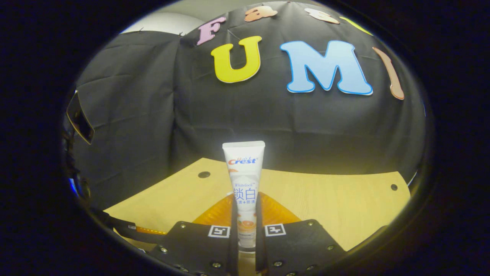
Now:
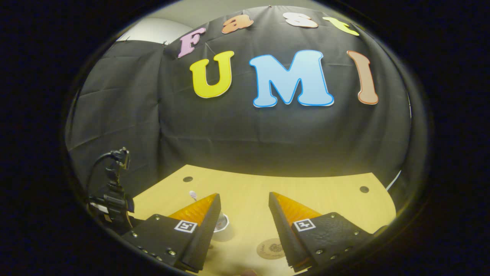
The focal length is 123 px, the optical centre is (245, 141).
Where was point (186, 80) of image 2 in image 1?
[206, 66]
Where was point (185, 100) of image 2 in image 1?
[205, 86]
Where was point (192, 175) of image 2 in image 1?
[209, 170]
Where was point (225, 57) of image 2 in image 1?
[252, 41]
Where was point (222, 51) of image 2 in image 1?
[248, 36]
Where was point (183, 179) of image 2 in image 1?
[199, 174]
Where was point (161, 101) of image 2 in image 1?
[177, 88]
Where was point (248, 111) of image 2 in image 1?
[280, 98]
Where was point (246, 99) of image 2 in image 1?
[277, 85]
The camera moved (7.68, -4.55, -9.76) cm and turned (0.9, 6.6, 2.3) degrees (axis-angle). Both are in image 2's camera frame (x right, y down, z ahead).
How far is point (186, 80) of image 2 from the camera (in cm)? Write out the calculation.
Match in image 1: (206, 66)
Lens distortion: too large to triangulate
Estimated depth ≈ 69.1 cm
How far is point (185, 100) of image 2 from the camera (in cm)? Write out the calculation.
Match in image 1: (205, 86)
Lens distortion: too large to triangulate
Estimated depth ≈ 73.1 cm
